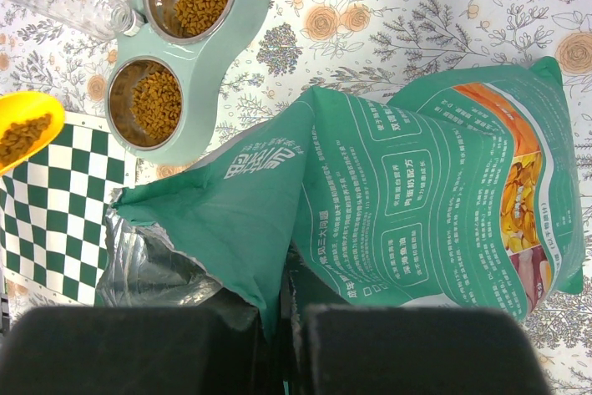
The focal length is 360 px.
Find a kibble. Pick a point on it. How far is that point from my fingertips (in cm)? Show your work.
Where the fingertips would meet: at (278, 243), depth ≈ 14.9 cm
Kibble: at (22, 134), depth ≈ 35.0 cm
Forward = object depth - fingertip depth = 35.0 - 14.9 = 20.1 cm
Right of the fingertips ≈ -25.1 cm
Down from the fingertips ≈ -8.2 cm
Distance = √(forward² + right² + down²) = √(20.1² + (-25.1)² + (-8.2)²) = 33.2 cm
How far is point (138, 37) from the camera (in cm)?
45.8
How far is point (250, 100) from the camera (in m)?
0.469
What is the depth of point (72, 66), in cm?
57.1
